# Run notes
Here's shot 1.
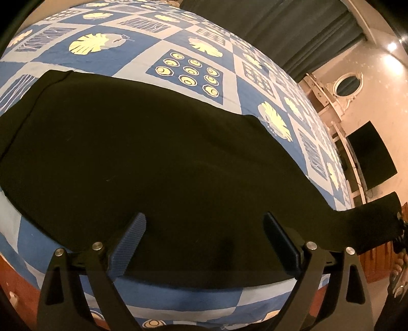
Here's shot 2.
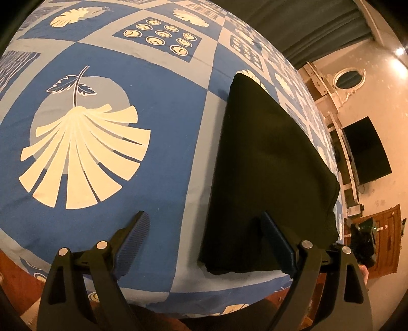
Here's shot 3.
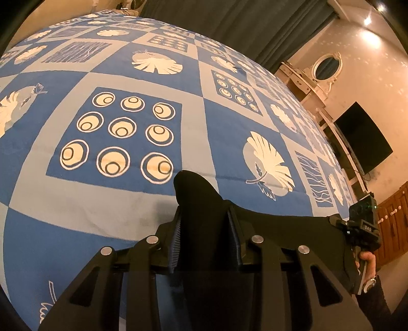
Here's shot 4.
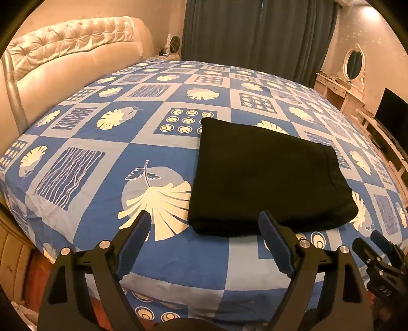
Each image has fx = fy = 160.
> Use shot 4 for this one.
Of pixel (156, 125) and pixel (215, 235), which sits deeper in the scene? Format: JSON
{"result": "pixel (156, 125)"}
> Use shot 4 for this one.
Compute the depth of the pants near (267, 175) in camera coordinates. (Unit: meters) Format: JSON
{"result_m": 0.216}
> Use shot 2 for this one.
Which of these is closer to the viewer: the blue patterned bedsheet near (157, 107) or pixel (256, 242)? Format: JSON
{"result": "pixel (256, 242)"}
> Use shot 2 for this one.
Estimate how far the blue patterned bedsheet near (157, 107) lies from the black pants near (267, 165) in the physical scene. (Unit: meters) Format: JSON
{"result_m": 0.134}
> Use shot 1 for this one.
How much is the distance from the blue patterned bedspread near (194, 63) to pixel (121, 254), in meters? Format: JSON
{"result_m": 0.361}
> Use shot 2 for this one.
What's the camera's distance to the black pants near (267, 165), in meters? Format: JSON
{"result_m": 0.161}
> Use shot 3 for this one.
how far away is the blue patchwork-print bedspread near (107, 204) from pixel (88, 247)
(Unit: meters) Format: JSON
{"result_m": 0.043}
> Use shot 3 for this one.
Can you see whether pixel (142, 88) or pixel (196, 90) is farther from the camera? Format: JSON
{"result": "pixel (196, 90)"}
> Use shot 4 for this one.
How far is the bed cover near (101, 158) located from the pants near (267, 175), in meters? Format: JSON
{"result_m": 0.317}
